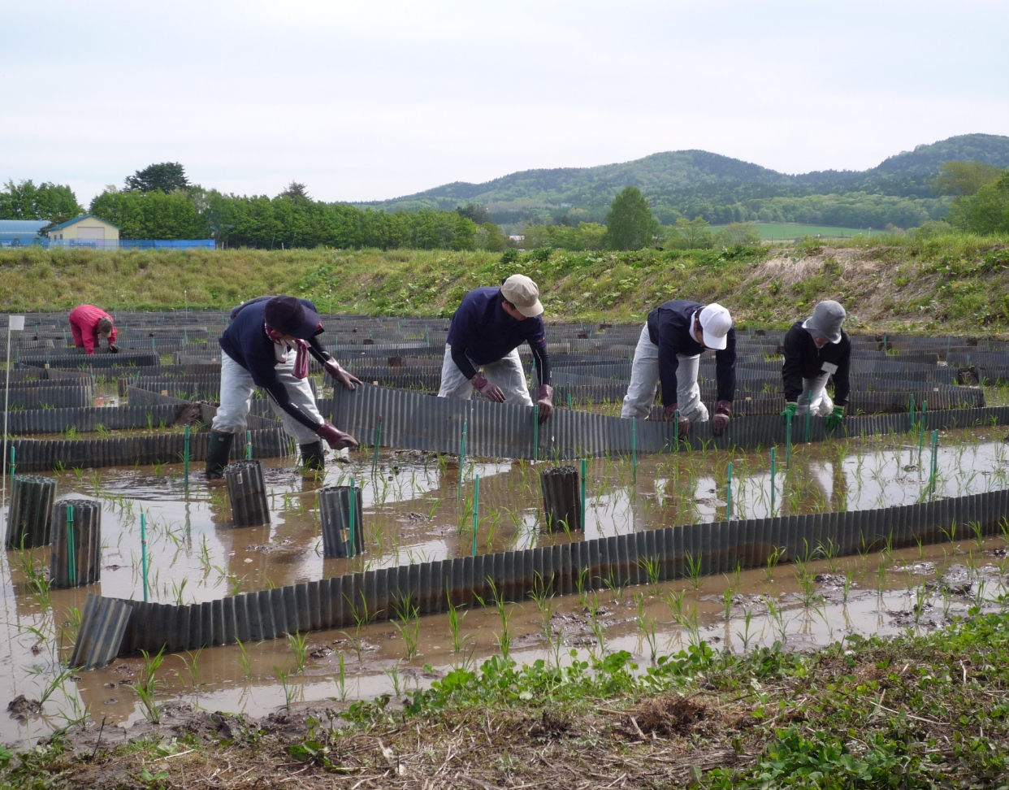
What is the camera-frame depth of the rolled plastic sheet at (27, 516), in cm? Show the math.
Edges: (35, 475), (25, 548)
Physical size across the line of sight ≈ 36.2 cm
Size in pixels = √((35 - 25)² + (548 - 475)²) = 74 px
Focal length ≈ 920 px
Depth = focal length × physical size / size in pixels = 920 × 36.2 / 74 = 450.1 cm
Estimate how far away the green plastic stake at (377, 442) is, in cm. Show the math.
Edges: (380, 414), (374, 469)
Physical size across the line of sight ≈ 39.7 cm
Size in pixels = √((380 - 374)² + (469 - 414)²) = 55 px
Depth = focal length × physical size / size in pixels = 920 × 39.7 / 55 = 664.1 cm
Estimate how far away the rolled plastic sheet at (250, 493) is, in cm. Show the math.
Edges: (241, 460), (252, 525)
Physical size across the line of sight ≈ 35.5 cm
Size in pixels = √((252 - 241)² + (525 - 460)²) = 66 px
Depth = focal length × physical size / size in pixels = 920 × 35.5 / 66 = 494.8 cm
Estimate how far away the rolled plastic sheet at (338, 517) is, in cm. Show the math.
Edges: (339, 486), (345, 557)
Physical size across the line of sight ≈ 34.1 cm
Size in pixels = √((345 - 339)² + (557 - 486)²) = 71 px
Depth = focal length × physical size / size in pixels = 920 × 34.1 / 71 = 441.9 cm
